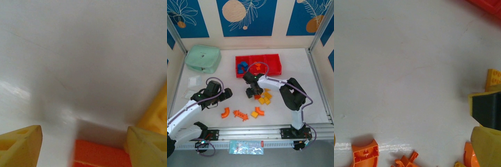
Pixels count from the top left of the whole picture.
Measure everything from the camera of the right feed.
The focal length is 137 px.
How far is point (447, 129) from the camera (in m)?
0.249
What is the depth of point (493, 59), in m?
0.298
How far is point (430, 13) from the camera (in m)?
0.224
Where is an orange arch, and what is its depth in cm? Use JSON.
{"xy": [364, 153], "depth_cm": 17.1}
